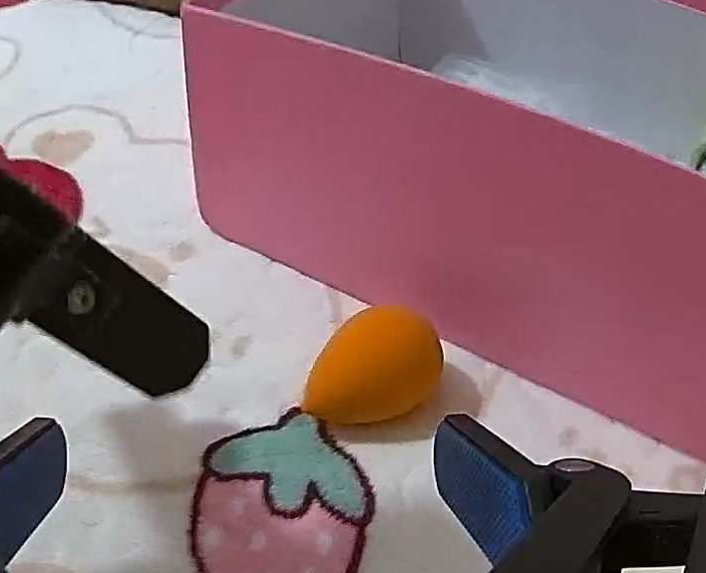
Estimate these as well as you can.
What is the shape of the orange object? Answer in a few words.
Like an egg or teardrop
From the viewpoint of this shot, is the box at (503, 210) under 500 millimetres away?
yes
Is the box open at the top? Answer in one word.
Yes
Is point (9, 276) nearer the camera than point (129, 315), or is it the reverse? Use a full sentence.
Out of point (9, 276) and point (129, 315), closest to the camera is point (9, 276).
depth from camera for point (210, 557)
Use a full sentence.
The range from the camera to point (210, 557) is 218 millimetres.
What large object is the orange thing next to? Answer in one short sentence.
The orange thing is next to a pink box.
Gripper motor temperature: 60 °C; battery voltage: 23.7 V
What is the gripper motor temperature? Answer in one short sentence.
The gripper motor temperature is 60 °C.
